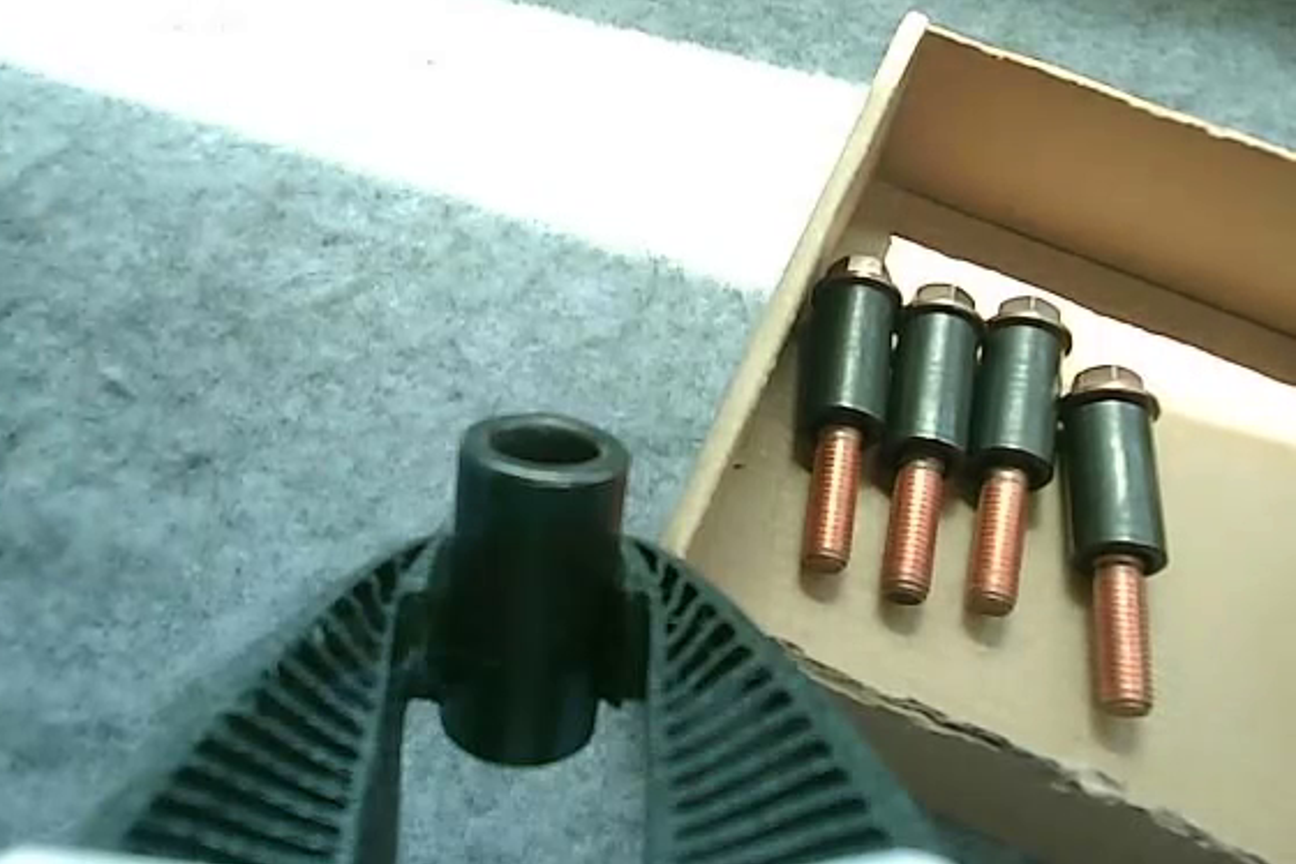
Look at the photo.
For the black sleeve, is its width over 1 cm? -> yes
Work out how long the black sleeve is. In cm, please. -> 3.9 cm
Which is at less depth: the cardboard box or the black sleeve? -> the black sleeve
